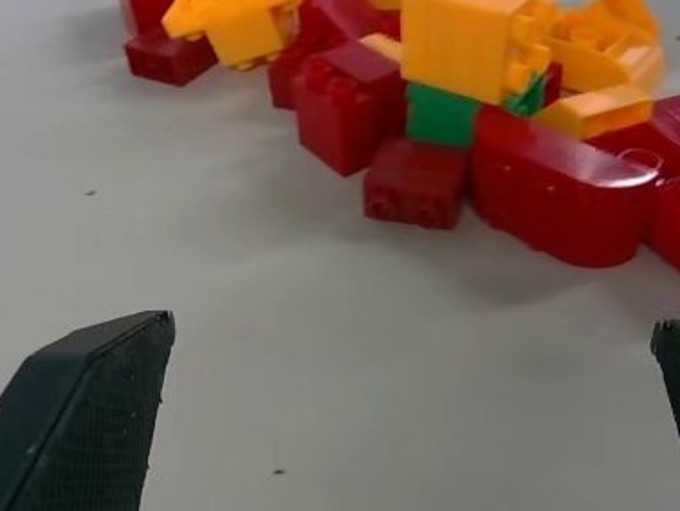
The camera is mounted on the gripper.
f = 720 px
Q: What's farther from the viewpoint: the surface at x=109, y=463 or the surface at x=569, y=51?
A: surface at x=569, y=51
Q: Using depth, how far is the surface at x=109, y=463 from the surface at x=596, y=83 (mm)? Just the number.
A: 250
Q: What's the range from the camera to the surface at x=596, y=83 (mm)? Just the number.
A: 275
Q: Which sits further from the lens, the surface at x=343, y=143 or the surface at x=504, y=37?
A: surface at x=343, y=143
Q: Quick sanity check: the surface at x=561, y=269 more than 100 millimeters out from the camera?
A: Yes
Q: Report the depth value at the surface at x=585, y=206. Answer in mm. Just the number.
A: 209
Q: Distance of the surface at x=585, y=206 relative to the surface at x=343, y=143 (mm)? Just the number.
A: 91
